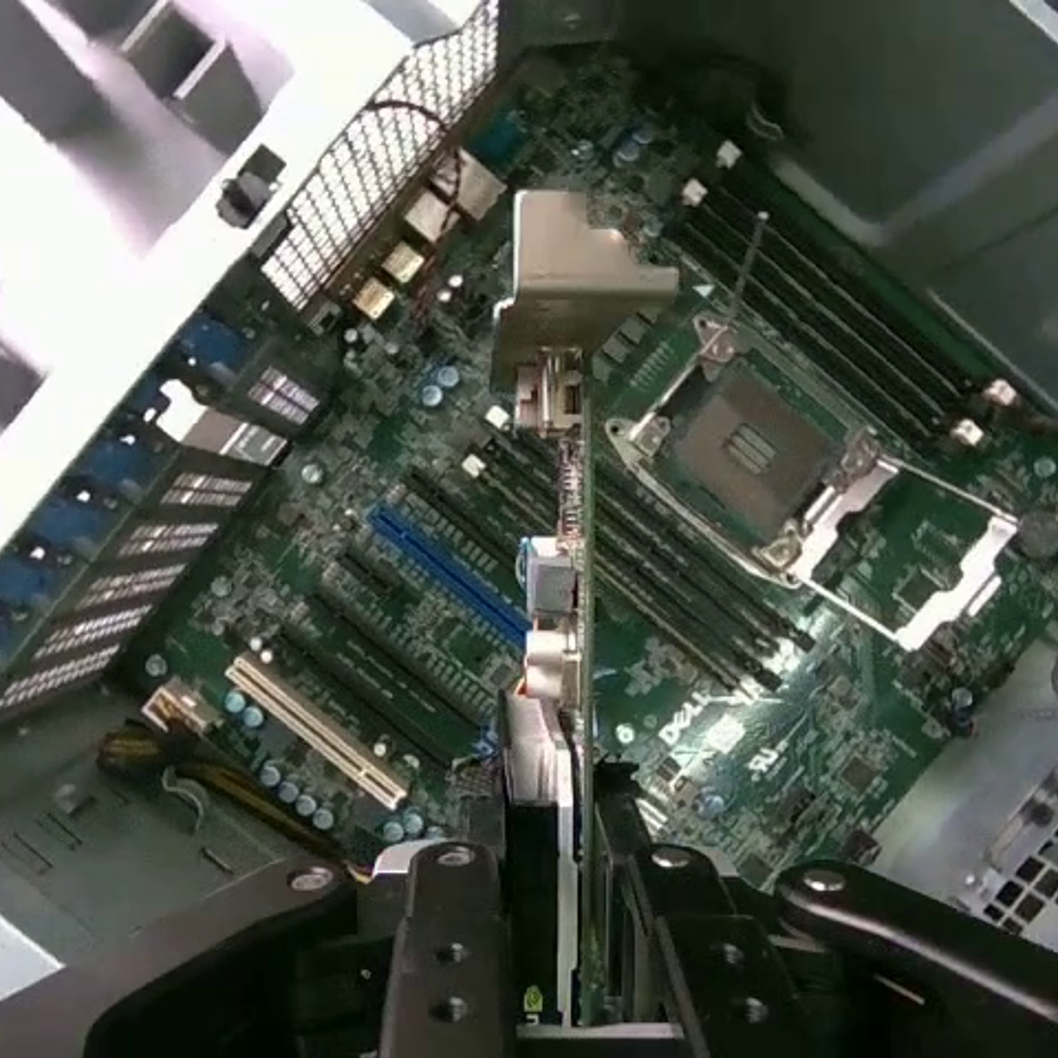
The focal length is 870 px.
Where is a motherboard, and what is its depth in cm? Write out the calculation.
Pixel: (785, 673)
Opposite edges: (327, 326), (907, 790)
Size in the image = √((907 - 327)² + (790 - 326)²) = 743 px
True size ≈ 30.1 cm
Depth = focal length × true size / size in the image = 870 × 30.1 / 743 = 35.2 cm
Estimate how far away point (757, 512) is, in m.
0.35
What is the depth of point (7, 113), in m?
0.36
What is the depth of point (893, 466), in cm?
33.8
